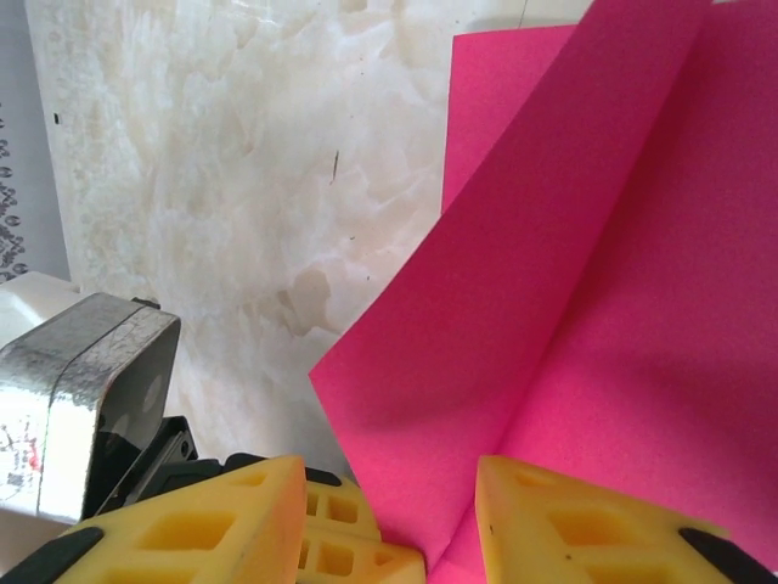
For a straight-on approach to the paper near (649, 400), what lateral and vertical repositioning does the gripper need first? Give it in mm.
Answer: right 54 millimetres, up 9 millimetres
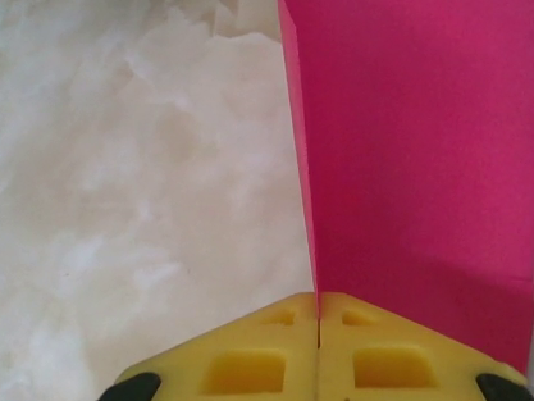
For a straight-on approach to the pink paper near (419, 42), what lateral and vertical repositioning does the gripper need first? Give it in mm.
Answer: right 27 millimetres, up 34 millimetres
